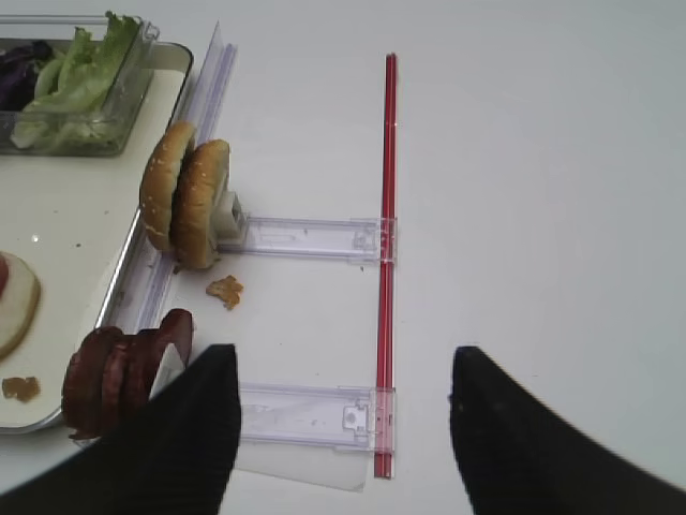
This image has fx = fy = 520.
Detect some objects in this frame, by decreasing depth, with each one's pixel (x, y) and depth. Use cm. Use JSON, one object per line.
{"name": "purple vegetable", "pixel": [18, 74], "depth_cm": 45.7}
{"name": "green lettuce", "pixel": [88, 70], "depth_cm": 44.6}
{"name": "clear plastic container", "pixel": [103, 131], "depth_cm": 42.6}
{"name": "white tray", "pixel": [70, 219], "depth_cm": 41.0}
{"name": "clear plastic holder", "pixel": [356, 240], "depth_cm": 40.0}
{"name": "brown food crumb", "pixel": [227, 289], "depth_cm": 37.4}
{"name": "brown sausage", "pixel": [4, 271], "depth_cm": 36.2}
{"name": "bread bun", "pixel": [19, 295], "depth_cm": 35.8}
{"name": "bread bun", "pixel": [202, 185], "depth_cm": 33.2}
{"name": "brown food crumb", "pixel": [24, 390], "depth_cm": 33.2}
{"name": "clear plastic holder", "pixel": [342, 418], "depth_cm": 32.5}
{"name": "bread bun", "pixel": [158, 187], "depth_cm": 31.6}
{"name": "red stick", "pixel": [383, 467], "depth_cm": 30.8}
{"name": "brown sausage", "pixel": [135, 395], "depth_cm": 28.4}
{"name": "brown sausage", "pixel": [115, 368], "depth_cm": 28.2}
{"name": "brown sausage", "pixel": [81, 387], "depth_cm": 27.0}

